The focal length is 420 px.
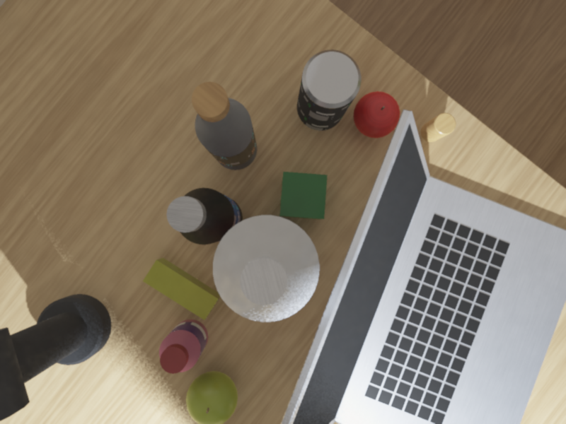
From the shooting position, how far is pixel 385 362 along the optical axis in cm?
56.5

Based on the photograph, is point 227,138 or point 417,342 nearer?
point 227,138

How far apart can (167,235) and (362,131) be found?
0.299 m

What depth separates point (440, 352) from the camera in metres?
0.568

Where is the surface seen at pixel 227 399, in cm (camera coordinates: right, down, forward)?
(-6.9, 23.3, 52.1)

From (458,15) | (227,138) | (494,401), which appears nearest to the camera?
(227,138)

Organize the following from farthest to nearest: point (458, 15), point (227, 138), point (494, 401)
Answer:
point (458, 15) → point (494, 401) → point (227, 138)

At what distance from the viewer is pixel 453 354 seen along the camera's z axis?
0.567m

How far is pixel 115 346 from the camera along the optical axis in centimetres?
57.2

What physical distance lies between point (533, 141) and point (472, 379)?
3.625ft

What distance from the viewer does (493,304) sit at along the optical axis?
1.873 feet

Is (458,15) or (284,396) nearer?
(284,396)

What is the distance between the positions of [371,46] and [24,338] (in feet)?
1.814

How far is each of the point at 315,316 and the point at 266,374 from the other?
10.3cm

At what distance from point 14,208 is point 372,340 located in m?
0.519

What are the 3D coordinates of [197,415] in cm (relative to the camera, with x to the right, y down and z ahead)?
(-10.4, 24.9, 51.5)

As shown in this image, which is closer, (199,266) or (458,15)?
(199,266)

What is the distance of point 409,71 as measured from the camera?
1.934 feet

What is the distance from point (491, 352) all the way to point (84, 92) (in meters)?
0.660

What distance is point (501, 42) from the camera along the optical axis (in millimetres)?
1399

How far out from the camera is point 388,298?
0.568m

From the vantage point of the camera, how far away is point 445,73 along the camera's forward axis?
1392 millimetres

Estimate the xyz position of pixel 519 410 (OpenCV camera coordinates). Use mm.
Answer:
(319, 269, 568)
